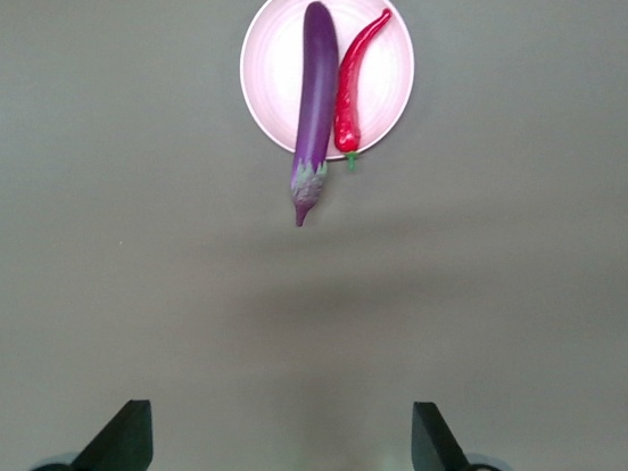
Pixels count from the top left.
Camera-to-pixel (25, 230) range? No need to be exact.
about 60 cm
how far between pixel (353, 456) and pixel (122, 51)
No need to be exact.
about 64 cm
How far from the camera would you say pixel (353, 456) is? No need to be exact.
about 65 cm
What's the distance from my viewpoint to pixel (610, 58)? No need to be exact.
about 50 cm
